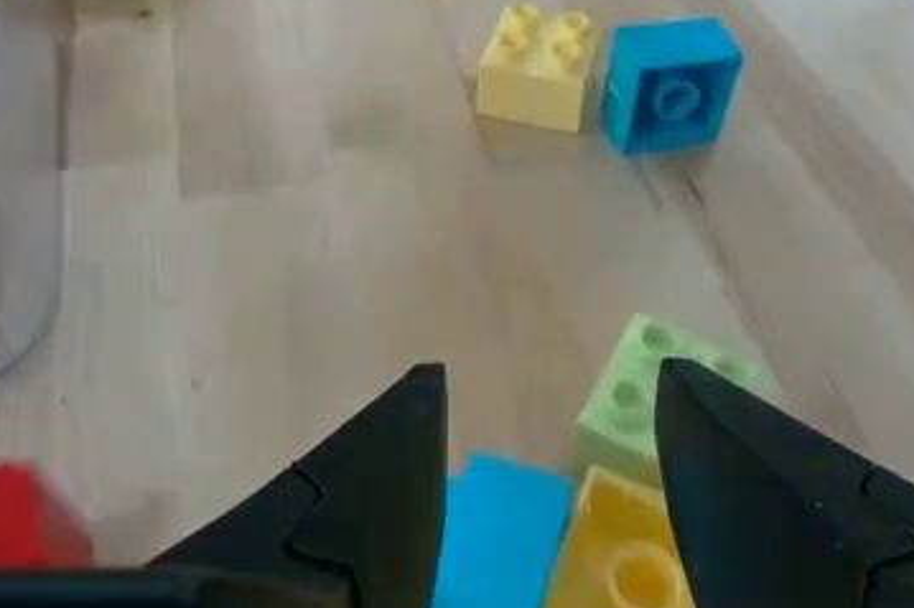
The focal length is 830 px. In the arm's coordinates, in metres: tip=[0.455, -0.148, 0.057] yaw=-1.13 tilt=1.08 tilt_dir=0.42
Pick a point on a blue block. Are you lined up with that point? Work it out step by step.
Blue block: pixel (497, 545)
Where the gripper would land if it went straight down: (533, 518)
Offset right in the picture ≈ -0.005 m
Offset up in the picture ≈ -0.004 m
Picture right, in the arm's axes = (cos(yaw), sin(yaw)) = (cos(-1.13), sin(-1.13)) = (0.427, -0.904)
Picture up, in the arm's axes = (-sin(yaw), cos(yaw)) = (0.904, 0.427)
Move = offset right · picture right + offset up · picture up = -0.005 · (0.427, -0.904) + (-0.004) · (0.904, 0.427) = (-0.006, 0.003) m
Goal = tip + move = (0.455, -0.148) + (-0.006, 0.003) = (0.449, -0.145) m
Distance to move = √((-0.006)² + 0.003²) = 0.007 m
Lined up (within 0.02 m)? 0.007 < 0.02, so yes
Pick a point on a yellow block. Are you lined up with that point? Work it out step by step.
Yellow block: pixel (630, 586)
Where the gripper would land if it went straight down: (533, 518)
Offset right in the picture ≈ 0.018 m
Offset up in the picture ≈ -0.006 m
Picture right, in the arm's axes = (cos(yaw), sin(yaw)) = (cos(-1.13), sin(-1.13)) = (0.427, -0.904)
Picture up, in the arm's axes = (-sin(yaw), cos(yaw)) = (0.904, 0.427)
Move = offset right · picture right + offset up · picture up = 0.018 · (0.427, -0.904) + (-0.006) · (0.904, 0.427) = (0.002, -0.019) m
Goal = tip + move = (0.455, -0.148) + (0.002, -0.019) = (0.457, -0.167) m
Distance to move = √(0.002² + (-0.019)²) = 0.019 m
Lined up (within 0.02 m)? 0.019 < 0.02, so yes
